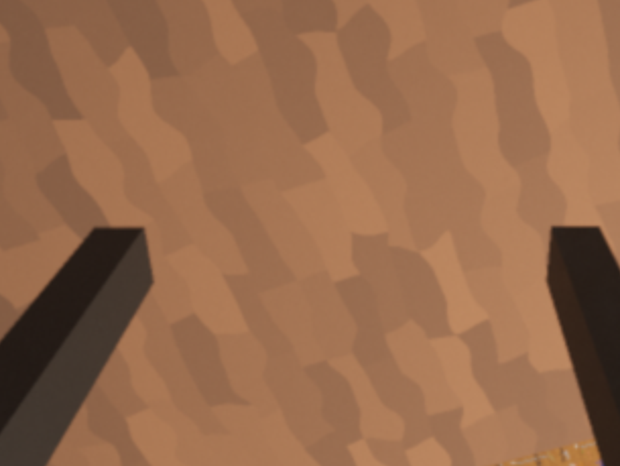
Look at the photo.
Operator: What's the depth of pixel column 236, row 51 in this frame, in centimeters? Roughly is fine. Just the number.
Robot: 39
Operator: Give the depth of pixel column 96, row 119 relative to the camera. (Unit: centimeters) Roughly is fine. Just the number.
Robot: 42
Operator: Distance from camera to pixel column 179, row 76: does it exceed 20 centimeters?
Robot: yep
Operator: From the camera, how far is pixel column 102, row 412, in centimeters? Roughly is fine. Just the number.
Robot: 53
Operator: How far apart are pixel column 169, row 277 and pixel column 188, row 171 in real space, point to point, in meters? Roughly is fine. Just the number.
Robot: 0.08
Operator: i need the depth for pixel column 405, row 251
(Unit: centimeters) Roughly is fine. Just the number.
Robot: 44
